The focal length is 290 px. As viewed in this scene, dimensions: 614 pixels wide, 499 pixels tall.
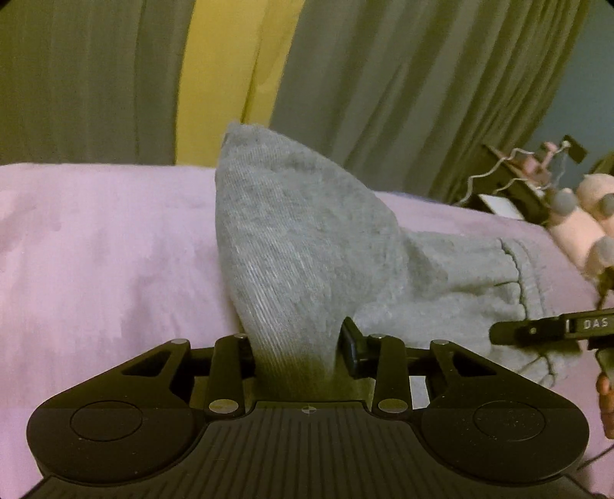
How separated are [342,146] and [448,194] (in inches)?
26.43

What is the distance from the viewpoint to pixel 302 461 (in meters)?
0.05

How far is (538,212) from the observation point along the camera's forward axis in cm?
85.7

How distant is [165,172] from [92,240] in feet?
0.45

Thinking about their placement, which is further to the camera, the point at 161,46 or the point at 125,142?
the point at 125,142

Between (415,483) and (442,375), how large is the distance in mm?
40

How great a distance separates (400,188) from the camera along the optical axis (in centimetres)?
131.0

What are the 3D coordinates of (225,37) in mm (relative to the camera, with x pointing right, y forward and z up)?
(-252, 659, 666)

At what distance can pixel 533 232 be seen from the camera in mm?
598

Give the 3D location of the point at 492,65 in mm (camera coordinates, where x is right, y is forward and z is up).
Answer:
(803, 856, 837)

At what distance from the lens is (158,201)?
0.28 metres

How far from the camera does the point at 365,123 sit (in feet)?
3.33

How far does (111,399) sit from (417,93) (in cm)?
123.8

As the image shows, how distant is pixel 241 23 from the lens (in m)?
0.64

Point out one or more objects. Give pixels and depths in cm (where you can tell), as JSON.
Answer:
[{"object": "pink blanket", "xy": [96, 250], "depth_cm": 21.6}, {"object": "grey pants", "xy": [307, 245]}]

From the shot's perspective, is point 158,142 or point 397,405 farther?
point 158,142

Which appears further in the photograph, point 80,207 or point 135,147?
point 135,147

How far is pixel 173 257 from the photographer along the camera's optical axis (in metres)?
0.24
